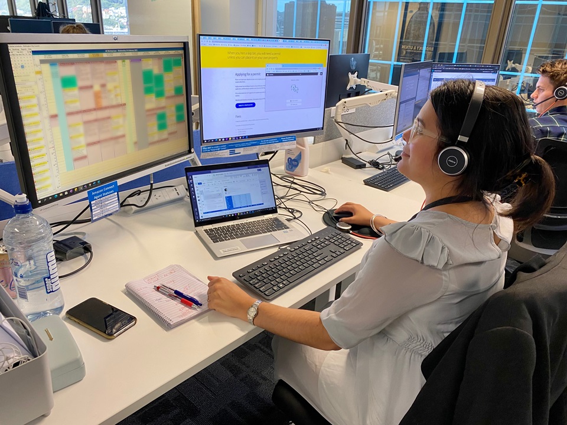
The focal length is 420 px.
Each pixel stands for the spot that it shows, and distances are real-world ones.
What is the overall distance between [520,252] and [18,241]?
2103mm

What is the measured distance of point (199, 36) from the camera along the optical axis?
4.06 feet

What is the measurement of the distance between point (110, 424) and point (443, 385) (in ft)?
1.75

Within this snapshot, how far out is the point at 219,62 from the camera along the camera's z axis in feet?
4.29

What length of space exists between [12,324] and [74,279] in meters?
0.32

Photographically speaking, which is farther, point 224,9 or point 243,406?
point 224,9

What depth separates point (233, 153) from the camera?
4.81ft

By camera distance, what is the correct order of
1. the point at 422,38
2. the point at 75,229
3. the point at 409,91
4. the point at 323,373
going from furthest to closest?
the point at 422,38 → the point at 409,91 → the point at 75,229 → the point at 323,373

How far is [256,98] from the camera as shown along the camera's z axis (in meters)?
1.44

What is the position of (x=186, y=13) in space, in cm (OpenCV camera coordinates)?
(-100, -205, 434)

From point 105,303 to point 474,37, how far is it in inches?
144

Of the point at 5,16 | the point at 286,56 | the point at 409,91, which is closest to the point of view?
the point at 286,56

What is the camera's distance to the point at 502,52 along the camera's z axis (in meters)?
3.27

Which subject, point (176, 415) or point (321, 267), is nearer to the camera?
point (321, 267)

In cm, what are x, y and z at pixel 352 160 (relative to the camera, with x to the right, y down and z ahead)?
(34, -26, 207)

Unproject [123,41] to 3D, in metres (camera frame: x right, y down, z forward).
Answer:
(-0.40, -0.43, 1.06)

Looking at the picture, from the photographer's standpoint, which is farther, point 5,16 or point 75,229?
point 5,16

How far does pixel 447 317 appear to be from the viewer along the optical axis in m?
0.79

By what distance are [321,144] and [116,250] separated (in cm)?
114

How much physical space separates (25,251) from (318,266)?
26.8 inches

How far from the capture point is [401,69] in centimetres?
189

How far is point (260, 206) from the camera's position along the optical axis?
1.36m

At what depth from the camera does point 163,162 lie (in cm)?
129
